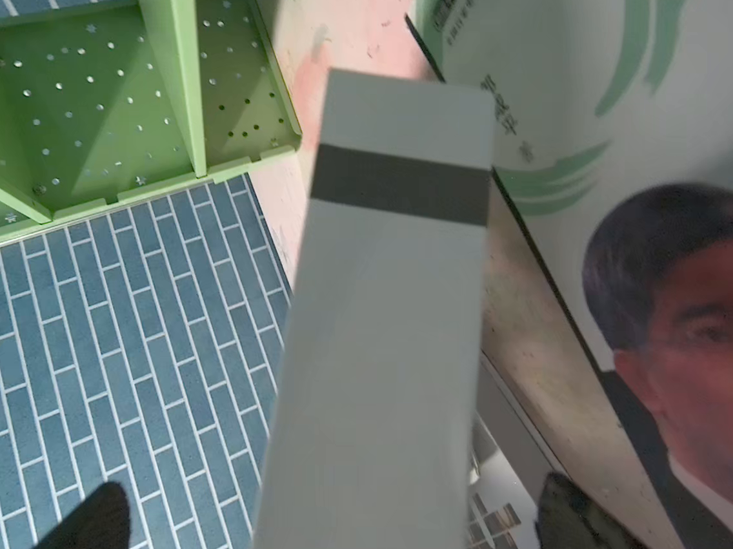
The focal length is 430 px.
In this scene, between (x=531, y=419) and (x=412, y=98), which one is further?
(x=531, y=419)

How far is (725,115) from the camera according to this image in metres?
0.10

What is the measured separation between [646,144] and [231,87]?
0.45 meters

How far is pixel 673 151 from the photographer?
0.375 feet

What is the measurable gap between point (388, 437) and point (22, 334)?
3.052ft

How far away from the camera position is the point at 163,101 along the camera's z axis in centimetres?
44.4

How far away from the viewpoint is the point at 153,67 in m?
0.44

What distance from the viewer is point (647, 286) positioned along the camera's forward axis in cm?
13.4

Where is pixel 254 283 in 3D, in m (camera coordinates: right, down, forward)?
(-0.235, 0.018, 0.893)

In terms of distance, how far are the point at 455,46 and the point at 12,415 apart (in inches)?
36.13

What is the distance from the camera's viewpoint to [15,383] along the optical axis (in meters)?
0.73

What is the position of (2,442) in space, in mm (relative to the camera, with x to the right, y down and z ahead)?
(-631, 272, 711)

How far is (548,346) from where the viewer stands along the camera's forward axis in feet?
0.78

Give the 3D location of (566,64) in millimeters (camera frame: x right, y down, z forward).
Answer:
(58, -58, 131)

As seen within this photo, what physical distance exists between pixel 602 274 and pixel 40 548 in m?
0.15

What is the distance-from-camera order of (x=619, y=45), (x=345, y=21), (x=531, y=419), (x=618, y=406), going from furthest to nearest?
1. (x=345, y=21)
2. (x=531, y=419)
3. (x=618, y=406)
4. (x=619, y=45)

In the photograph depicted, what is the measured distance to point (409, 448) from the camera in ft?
0.28

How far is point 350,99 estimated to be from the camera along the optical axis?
0.307ft

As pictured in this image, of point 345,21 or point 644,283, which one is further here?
point 345,21

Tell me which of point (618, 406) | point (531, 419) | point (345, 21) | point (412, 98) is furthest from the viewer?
point (345, 21)

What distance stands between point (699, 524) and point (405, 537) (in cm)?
11.3

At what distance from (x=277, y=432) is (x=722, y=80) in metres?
0.12

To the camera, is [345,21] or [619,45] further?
[345,21]
